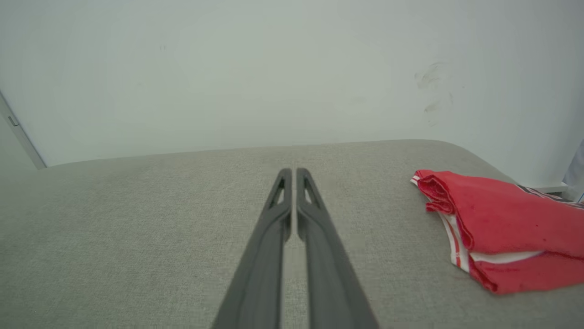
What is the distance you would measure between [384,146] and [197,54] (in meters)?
0.553

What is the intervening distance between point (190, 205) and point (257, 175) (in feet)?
0.388

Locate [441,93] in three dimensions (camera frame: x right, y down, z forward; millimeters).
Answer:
(424, -191, 612)

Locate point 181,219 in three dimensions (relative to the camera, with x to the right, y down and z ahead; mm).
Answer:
(-150, 79, 305)

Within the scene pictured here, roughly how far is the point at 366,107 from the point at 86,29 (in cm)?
84.4

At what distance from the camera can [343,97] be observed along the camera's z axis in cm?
64.0

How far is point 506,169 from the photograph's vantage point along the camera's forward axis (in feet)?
2.266

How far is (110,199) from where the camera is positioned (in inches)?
14.49

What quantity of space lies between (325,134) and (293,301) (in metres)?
0.544

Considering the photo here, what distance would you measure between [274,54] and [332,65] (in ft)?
0.527

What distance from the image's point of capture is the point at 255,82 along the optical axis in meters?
0.641

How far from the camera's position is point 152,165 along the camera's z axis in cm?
48.6

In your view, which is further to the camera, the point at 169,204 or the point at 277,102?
the point at 277,102

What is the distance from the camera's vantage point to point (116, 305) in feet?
0.692

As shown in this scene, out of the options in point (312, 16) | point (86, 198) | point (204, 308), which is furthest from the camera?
point (312, 16)

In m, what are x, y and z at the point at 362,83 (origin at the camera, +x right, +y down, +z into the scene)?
(0.201, -0.219, 0.620)

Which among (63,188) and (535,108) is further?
(535,108)

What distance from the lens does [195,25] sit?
590mm

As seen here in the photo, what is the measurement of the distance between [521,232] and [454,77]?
0.530 metres

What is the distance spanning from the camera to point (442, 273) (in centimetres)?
21.5

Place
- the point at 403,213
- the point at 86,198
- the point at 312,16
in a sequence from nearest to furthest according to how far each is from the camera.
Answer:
1. the point at 403,213
2. the point at 86,198
3. the point at 312,16

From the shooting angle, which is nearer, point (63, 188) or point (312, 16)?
point (63, 188)

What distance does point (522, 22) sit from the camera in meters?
0.520
